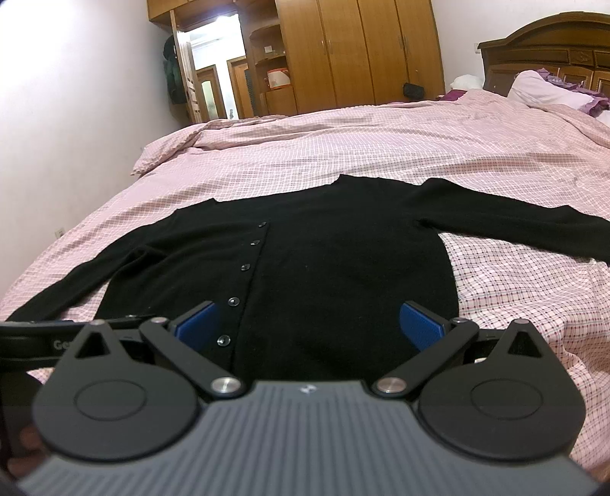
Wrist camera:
Looking through the camera, the smooth varnished wood wardrobe seen at (x=361, y=50) is about 2.33 m away.
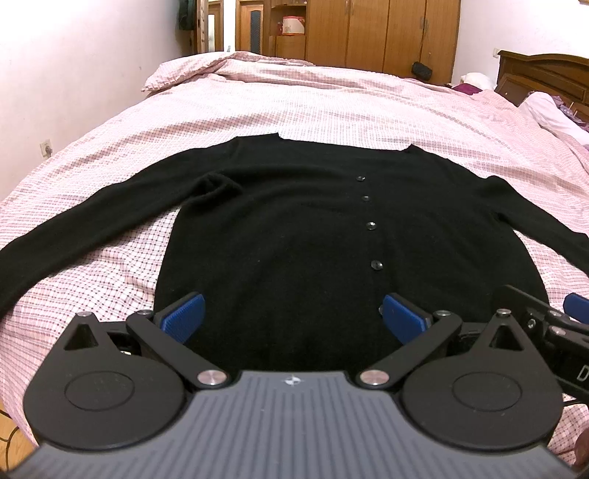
Looking through the camera, the checked pink cotton bedcover seen at (x=312, y=107) is about 0.63 m away.
